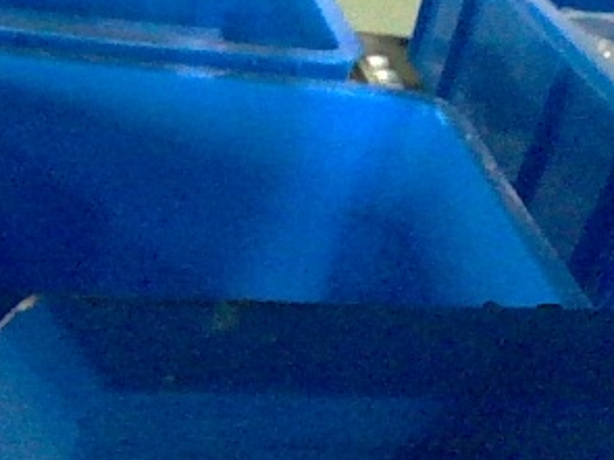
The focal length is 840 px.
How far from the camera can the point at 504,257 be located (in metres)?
0.39

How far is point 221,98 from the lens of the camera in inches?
17.79

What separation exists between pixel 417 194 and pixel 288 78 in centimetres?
9.6

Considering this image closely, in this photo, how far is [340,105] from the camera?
1.525 feet

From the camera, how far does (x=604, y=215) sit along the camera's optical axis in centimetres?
54.8

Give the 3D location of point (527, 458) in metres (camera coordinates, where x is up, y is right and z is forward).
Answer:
(-0.018, 0.017, 0.069)

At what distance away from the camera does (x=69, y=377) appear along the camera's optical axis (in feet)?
0.23

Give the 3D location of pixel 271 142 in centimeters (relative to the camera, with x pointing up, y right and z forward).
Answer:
(4.9, -2.1, 47.1)

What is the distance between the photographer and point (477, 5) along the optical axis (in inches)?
29.88

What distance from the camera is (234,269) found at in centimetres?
51.6

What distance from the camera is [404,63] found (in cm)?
94.4

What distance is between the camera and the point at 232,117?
459 mm

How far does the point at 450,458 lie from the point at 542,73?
2.003ft

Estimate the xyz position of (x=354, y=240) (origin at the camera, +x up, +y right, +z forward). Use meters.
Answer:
(-0.006, 0.027, 0.512)
